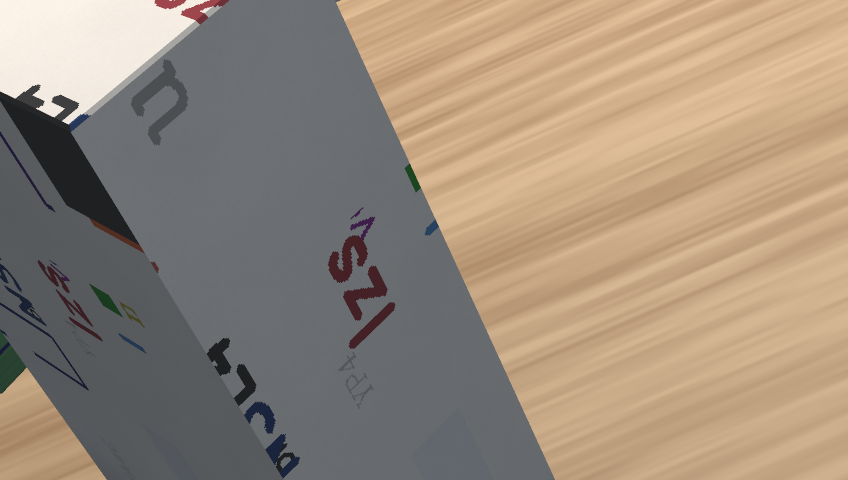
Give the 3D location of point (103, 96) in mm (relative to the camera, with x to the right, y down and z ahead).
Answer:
(-58, -26, 320)

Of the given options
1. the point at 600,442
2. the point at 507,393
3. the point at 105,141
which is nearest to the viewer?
the point at 105,141

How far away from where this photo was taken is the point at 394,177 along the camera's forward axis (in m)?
0.374

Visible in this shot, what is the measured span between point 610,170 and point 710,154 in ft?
0.107

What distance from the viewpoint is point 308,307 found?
0.369m

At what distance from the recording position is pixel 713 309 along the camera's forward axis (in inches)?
20.24

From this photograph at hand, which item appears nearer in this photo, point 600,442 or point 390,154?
point 390,154

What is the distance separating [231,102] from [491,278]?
0.228 metres

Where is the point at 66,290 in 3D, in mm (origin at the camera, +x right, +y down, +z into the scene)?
(-81, 11, 403)

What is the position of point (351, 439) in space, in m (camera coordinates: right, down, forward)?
(-0.016, 0.044, 0.389)

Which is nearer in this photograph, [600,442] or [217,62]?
[217,62]

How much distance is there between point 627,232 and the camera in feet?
1.805

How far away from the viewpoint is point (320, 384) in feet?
1.240

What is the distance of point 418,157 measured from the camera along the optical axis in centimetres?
61.4

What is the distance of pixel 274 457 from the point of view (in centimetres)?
37.5

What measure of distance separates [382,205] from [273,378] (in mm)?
43

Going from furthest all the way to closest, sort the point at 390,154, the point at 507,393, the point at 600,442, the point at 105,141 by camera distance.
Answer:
the point at 600,442 → the point at 507,393 → the point at 390,154 → the point at 105,141

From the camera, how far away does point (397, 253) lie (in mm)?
382

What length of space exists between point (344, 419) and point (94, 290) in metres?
0.061

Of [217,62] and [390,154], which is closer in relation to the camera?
[217,62]

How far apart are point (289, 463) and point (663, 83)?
264 millimetres

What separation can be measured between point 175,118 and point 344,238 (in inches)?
2.10

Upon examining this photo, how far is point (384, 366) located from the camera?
1.278 feet
